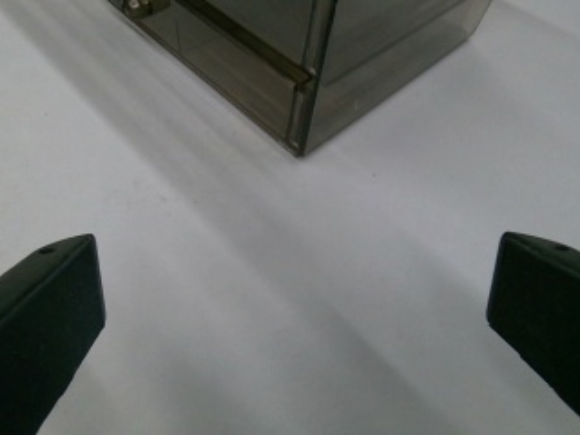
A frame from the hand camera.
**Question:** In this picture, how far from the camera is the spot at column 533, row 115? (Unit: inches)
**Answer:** It's roughly 7.5 in from the lens.

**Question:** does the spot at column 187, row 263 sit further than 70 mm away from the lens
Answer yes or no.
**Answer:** Yes.

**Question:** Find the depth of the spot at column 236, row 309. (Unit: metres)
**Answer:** Its depth is about 0.127 m.

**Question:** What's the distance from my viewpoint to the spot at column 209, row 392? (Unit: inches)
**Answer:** I'd say 4.5 in.

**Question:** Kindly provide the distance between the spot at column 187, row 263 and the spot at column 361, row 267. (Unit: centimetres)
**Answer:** About 6.0 cm, straight-line.

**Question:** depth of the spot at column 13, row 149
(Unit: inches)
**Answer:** 5.9 in, roughly.

